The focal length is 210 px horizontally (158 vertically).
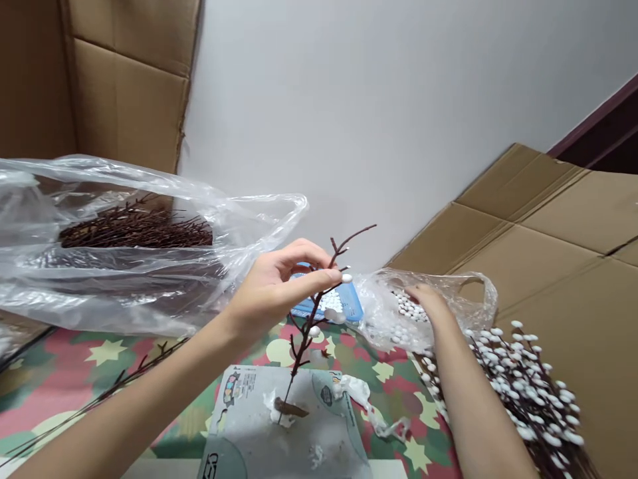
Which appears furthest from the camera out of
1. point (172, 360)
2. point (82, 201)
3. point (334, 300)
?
point (334, 300)

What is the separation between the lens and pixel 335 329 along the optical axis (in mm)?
470

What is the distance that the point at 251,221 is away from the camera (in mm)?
411

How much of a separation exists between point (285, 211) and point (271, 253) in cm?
26.7

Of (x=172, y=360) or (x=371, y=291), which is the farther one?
(x=371, y=291)

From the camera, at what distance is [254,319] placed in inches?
5.52

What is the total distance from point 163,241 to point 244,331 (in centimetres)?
34.2

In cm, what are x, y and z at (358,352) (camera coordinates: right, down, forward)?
(7.8, 30.7, 44.1)

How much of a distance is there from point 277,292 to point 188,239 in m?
0.350

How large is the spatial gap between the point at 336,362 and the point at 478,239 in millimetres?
532

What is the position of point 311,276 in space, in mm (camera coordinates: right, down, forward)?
(-5, 34, 145)

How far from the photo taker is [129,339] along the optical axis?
11.87 inches

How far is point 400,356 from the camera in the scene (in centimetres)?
47.4

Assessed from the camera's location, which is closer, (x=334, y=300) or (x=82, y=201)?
(x=82, y=201)

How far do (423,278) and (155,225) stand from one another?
703mm

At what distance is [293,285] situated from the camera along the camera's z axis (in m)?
0.140

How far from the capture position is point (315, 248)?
182mm

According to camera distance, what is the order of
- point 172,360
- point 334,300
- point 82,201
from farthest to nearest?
point 334,300 → point 82,201 → point 172,360

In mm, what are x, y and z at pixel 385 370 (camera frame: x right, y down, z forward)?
(127, 339, 427)

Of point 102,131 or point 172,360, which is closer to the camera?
point 172,360

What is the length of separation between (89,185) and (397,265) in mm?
746

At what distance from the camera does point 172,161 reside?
387 mm

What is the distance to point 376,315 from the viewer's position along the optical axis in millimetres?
500
